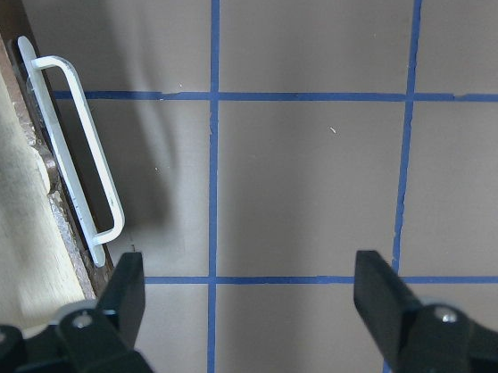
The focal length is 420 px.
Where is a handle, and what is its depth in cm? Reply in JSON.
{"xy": [35, 64], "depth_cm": 34.8}
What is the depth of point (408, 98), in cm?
50.9
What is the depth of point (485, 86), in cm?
50.8
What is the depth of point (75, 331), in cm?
9.9
